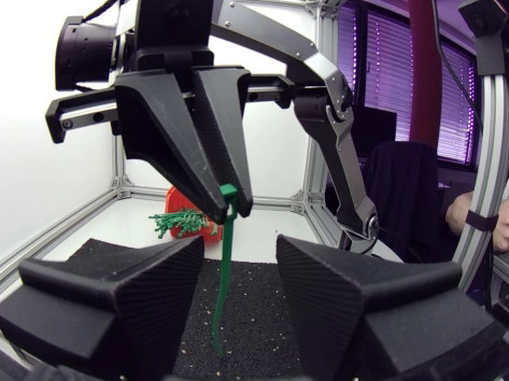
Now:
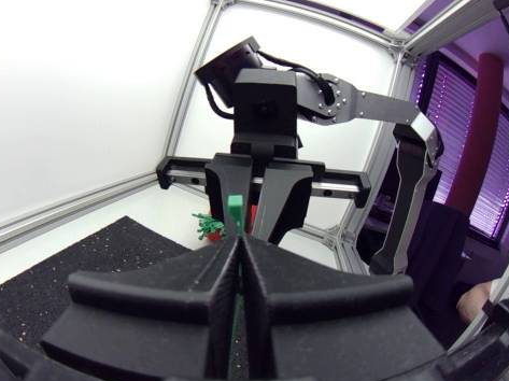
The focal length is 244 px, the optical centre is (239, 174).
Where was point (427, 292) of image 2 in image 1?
[415, 230]
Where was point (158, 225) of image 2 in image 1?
[123, 238]
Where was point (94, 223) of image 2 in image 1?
[65, 252]
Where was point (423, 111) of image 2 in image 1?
[362, 61]
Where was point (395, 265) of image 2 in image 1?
[364, 208]
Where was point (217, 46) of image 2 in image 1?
hidden
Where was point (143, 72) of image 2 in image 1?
hidden
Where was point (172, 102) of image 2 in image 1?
hidden
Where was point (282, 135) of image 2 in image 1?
moved
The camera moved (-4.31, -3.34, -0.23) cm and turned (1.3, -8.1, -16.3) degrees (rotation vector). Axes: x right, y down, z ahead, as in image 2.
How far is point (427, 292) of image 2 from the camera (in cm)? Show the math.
Same point in image 1: (415, 230)
Lens distortion: too large to triangulate
Depth by eye ≈ 86.8 cm
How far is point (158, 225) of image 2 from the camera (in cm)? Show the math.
Same point in image 1: (123, 238)
Lens distortion: too large to triangulate
Depth by eye ≈ 60.7 cm
